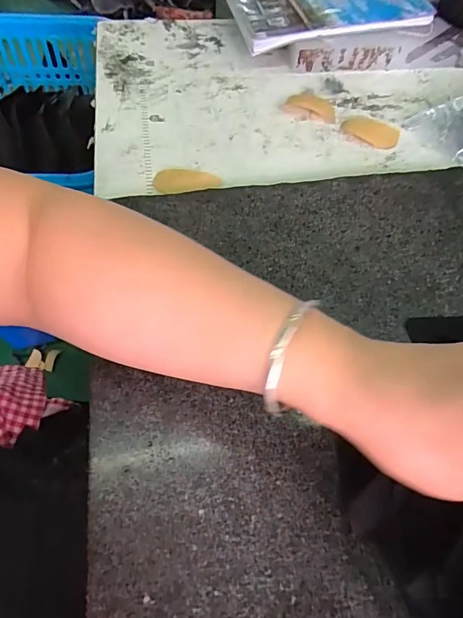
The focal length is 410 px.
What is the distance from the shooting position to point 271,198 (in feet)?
1.288

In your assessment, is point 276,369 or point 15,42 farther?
point 15,42

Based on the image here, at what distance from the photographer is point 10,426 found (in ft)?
1.203

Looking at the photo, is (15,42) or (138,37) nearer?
(138,37)

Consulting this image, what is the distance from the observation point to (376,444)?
0.585ft

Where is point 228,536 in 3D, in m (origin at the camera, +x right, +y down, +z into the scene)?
(-0.002, 0.142, 0.259)

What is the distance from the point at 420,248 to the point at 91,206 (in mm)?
290

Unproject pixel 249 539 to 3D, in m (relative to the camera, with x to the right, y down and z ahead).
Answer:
(0.011, 0.144, 0.259)

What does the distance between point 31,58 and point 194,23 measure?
391 mm

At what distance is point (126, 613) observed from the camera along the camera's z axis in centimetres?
23.7

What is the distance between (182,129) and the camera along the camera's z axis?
456 millimetres

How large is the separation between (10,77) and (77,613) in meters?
0.857

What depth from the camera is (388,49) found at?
516 mm

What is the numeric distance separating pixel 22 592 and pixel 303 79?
59.7 cm

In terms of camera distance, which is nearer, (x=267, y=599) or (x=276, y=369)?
(x=276, y=369)

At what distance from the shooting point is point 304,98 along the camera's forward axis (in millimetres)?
489

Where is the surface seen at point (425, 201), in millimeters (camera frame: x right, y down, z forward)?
(189, -104, 403)

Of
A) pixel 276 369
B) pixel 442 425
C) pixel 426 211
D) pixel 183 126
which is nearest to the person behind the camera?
pixel 442 425

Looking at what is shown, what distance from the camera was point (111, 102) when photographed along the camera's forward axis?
47.1 centimetres

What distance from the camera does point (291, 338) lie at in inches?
7.74

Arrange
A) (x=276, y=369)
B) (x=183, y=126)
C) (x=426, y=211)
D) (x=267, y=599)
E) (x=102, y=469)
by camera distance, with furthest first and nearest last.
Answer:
(x=183, y=126)
(x=426, y=211)
(x=102, y=469)
(x=267, y=599)
(x=276, y=369)

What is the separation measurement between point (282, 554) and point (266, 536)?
14 mm

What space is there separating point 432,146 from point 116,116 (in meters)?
0.357
